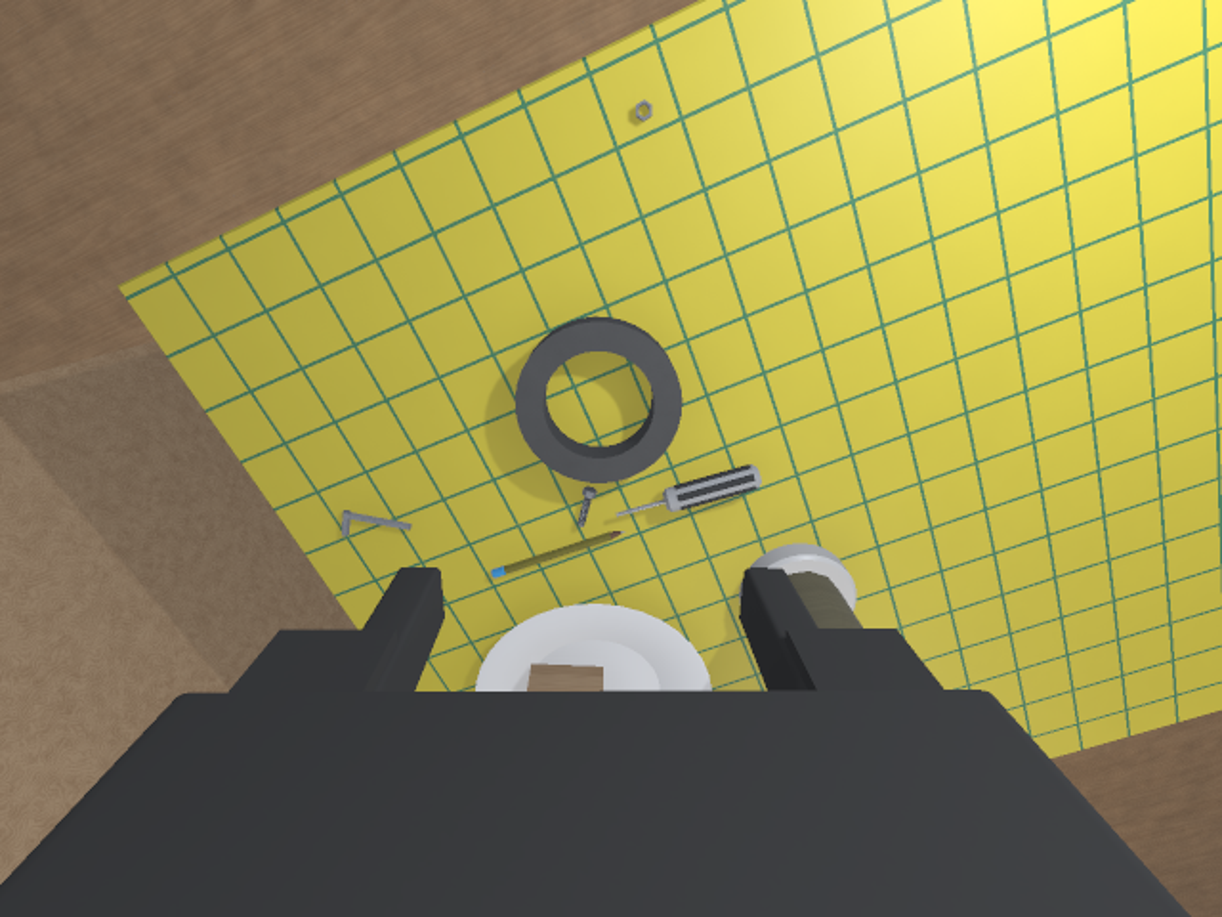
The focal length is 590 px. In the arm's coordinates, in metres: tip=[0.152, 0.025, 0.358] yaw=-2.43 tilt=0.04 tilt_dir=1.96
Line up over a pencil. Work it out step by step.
Pencil: at (554, 553)
Going straight down, the gripper lands at: (600, 343)
Offset right in the image ≈ -0.034 m
Offset up in the image ≈ -0.170 m
Image right, in the arm's axes = (cos(yaw), sin(yaw)) = (cos(-2.43), sin(-2.43)) = (-0.757, -0.653)
Image up, in the arm's axes = (-sin(yaw), cos(yaw)) = (0.653, -0.757)
Move = offset right × image right + offset up × image up = -0.034 × (-0.757, -0.653) + (-0.170) × (0.653, -0.757) = (-0.085, 0.151) m
Goal = tip + move = (0.152, 0.025) + (-0.085, 0.151) = (0.067, 0.176) m
Length of the move = √((-0.085)² + 0.151²) = 0.173 m
Lined up before the move (within 0.02 m)? 0.173 ≥ 0.02, so no
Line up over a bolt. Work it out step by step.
Bolt: at (587, 501)
Going straight down, the gripper lands at: (600, 343)
Offset right in the image ≈ -0.009 m
Offset up in the image ≈ -0.123 m
Image right, in the arm's axes = (cos(yaw), sin(yaw)) = (cos(-2.43), sin(-2.43)) = (-0.757, -0.653)
Image up, in the arm's axes = (-sin(yaw), cos(yaw)) = (0.653, -0.757)
Move = offset right × image right + offset up × image up = -0.009 × (-0.757, -0.653) + (-0.123) × (0.653, -0.757) = (-0.074, 0.099) m
Goal = tip + move = (0.152, 0.025) + (-0.074, 0.099) = (0.078, 0.124) m
Length of the move = √((-0.074)² + 0.099²) = 0.124 m
Lined up before the move (within 0.02 m)? 0.124 ≥ 0.02, so no
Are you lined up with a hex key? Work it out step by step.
Hex key: at (371, 520)
Going straight down, the gripper lands at: (600, 343)
Offset right in the image ≈ -0.175 m
Offset up in the image ≈ -0.143 m
Image right, in the arm's axes = (cos(yaw), sin(yaw)) = (cos(-2.43), sin(-2.43)) = (-0.757, -0.653)
Image up, in the arm's axes = (-sin(yaw), cos(yaw)) = (0.653, -0.757)
Move = offset right × image right + offset up × image up = -0.175 × (-0.757, -0.653) + (-0.143) × (0.653, -0.757) = (0.039, 0.223) m
Goal = tip + move = (0.152, 0.025) + (0.039, 0.223) = (0.191, 0.248) m
Length of the move = √(0.039² + 0.223²) = 0.226 m
Lined up (within 0.02 m)? 0.226 ≥ 0.02, so no
